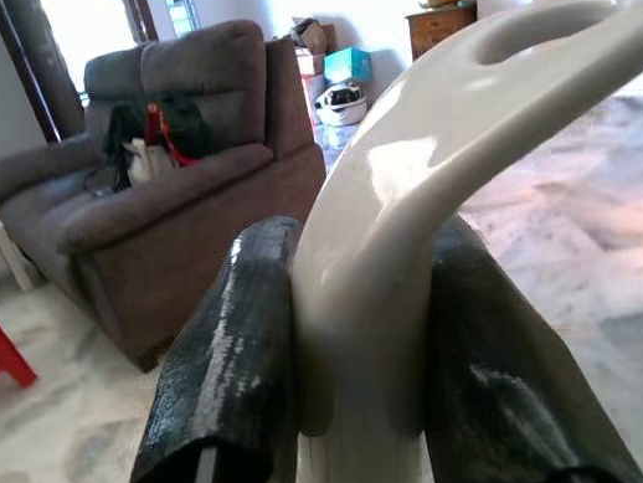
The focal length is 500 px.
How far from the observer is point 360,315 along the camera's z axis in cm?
6.2

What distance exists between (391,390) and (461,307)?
0.015 m

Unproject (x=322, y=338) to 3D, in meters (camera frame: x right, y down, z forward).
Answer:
(0.000, 0.012, 0.065)

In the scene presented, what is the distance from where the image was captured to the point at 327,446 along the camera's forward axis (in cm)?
7.6

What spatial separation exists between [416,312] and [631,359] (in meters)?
1.240

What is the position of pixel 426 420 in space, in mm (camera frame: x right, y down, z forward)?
(14, 24, 69)

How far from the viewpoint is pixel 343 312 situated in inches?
2.45

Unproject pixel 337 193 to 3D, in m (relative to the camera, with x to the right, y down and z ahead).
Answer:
(0.002, -0.007, 0.071)

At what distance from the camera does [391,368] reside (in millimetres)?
66

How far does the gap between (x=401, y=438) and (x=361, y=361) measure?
1.8 cm

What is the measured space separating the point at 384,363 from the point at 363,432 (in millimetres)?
14

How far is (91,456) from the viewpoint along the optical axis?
1.143 meters

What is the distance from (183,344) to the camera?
6.4cm

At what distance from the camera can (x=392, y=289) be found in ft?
0.200

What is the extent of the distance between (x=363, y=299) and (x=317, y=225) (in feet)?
0.048

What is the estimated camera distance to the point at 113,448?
1.150 meters

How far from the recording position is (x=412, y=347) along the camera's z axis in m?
0.066
